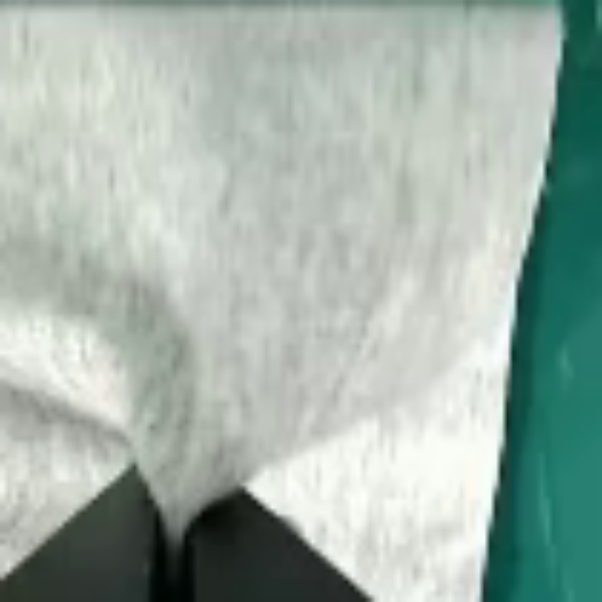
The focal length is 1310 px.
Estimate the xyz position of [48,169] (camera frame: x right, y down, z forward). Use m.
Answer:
(-0.043, -0.023, 0.223)

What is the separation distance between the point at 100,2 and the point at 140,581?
0.395ft

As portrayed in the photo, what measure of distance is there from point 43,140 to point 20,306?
30 millimetres

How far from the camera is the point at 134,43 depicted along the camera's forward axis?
0.22m

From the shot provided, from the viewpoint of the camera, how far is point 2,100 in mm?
221

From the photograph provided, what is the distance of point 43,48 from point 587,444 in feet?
0.41

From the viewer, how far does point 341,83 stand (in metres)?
0.22

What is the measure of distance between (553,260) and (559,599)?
0.07 meters

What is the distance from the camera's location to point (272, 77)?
0.715ft

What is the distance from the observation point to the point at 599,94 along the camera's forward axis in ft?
0.76

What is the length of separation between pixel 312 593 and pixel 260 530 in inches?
0.67

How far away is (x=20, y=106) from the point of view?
0.22 metres

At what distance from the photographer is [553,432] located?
10.12 inches

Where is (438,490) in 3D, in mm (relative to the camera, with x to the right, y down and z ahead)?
(25, 34, 245)

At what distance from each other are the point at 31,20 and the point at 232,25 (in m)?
0.03

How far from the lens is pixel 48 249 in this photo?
226 mm

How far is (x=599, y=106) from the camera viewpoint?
232 millimetres

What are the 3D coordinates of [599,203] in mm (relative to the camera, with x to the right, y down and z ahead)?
(51, -17, 239)
